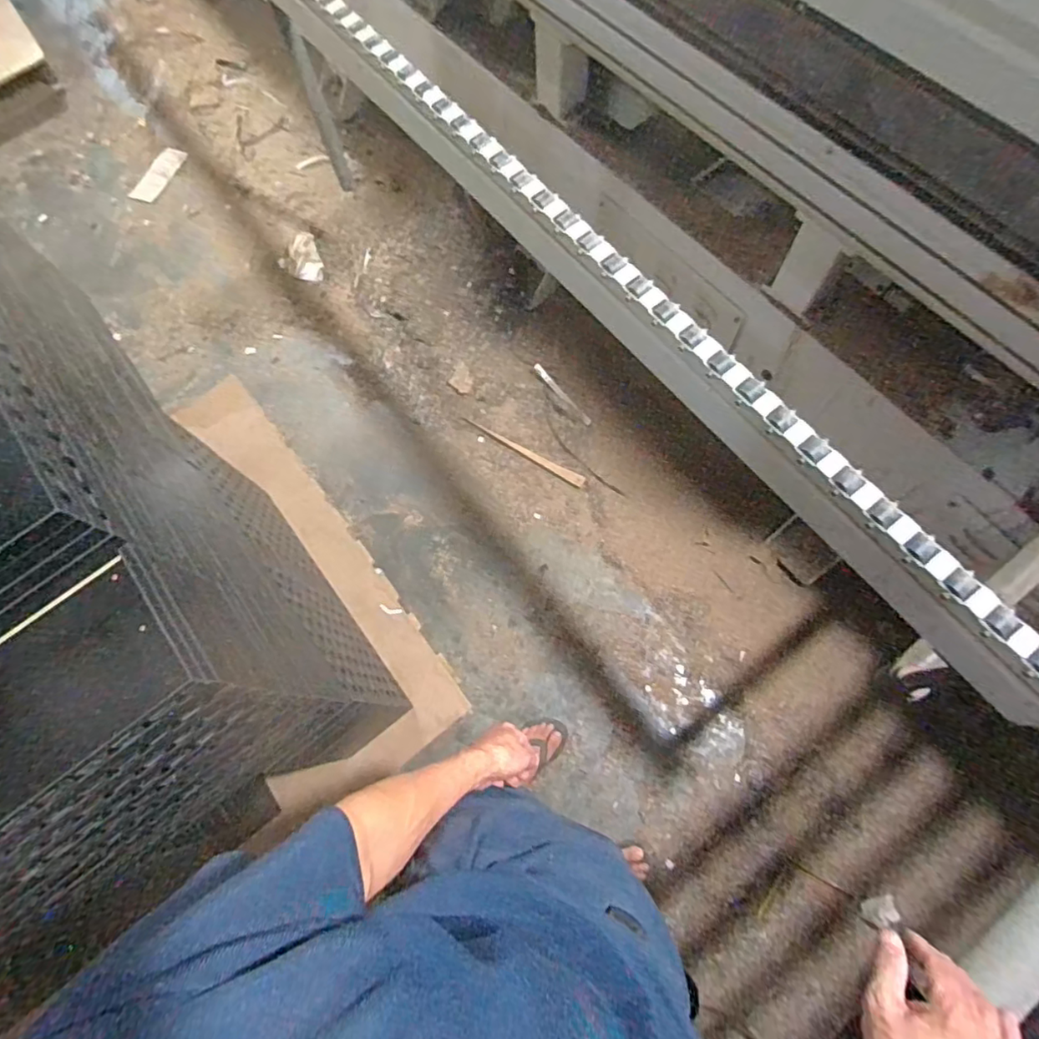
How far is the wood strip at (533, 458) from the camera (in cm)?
169.3
